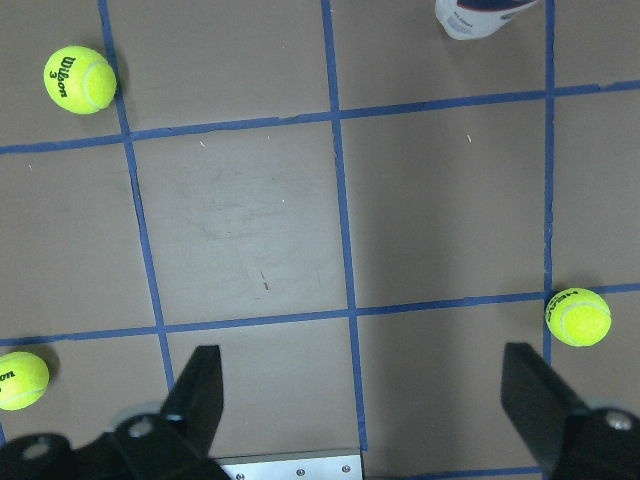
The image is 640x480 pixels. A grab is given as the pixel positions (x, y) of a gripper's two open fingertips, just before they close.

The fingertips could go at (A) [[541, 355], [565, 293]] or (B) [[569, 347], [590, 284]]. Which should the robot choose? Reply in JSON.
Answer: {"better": "B", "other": "slips"}

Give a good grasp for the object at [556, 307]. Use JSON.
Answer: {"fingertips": [[552, 344], [594, 282]]}

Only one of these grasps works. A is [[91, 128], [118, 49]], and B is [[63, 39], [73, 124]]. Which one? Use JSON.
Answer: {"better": "B", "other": "slips"}

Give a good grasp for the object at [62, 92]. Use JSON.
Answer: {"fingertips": [[72, 121], [94, 40]]}

